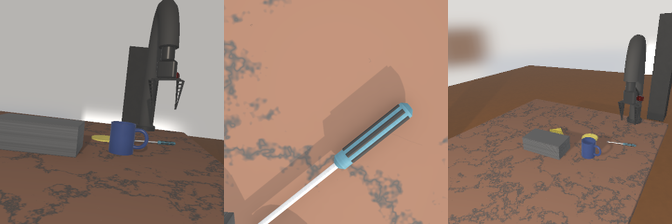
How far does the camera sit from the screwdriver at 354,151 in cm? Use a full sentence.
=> The screwdriver at 354,151 sits 21.8 centimetres from the camera.
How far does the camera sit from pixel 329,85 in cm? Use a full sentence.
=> Pixel 329,85 sits 22.1 centimetres from the camera.
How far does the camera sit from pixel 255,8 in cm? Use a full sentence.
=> Pixel 255,8 sits 20.9 centimetres from the camera.
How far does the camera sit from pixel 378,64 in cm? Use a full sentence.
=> Pixel 378,64 sits 21.9 centimetres from the camera.
